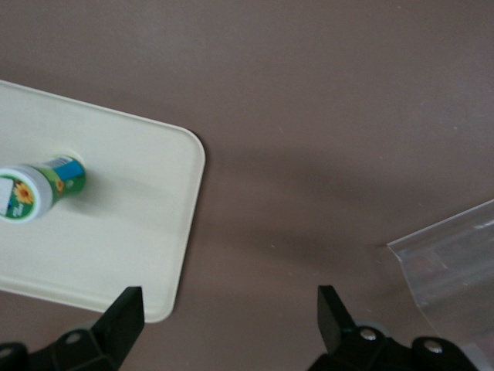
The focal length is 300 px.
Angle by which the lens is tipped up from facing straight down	16 deg
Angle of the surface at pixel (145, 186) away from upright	90 deg
